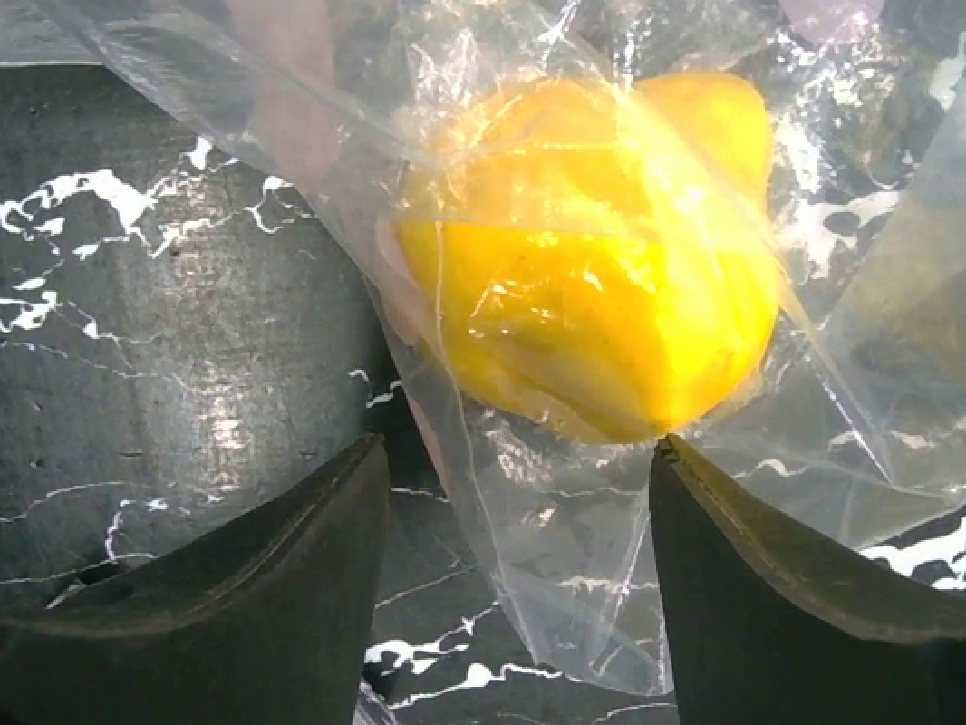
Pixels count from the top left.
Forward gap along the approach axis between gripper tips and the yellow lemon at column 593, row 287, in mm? 12 mm.
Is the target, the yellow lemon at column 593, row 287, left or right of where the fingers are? Right.
